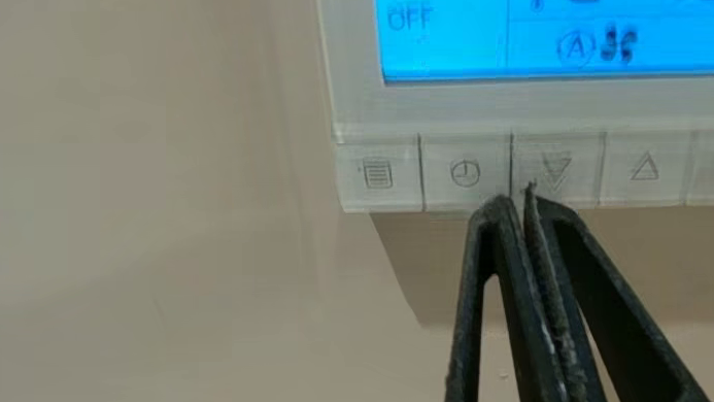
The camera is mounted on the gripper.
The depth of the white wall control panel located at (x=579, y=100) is 104 mm.
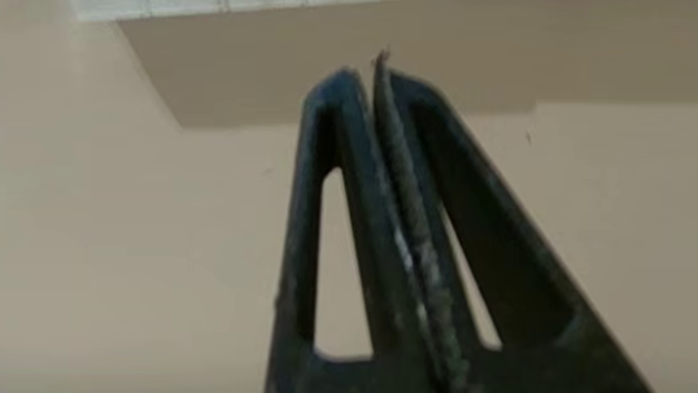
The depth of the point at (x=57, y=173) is 204 mm.
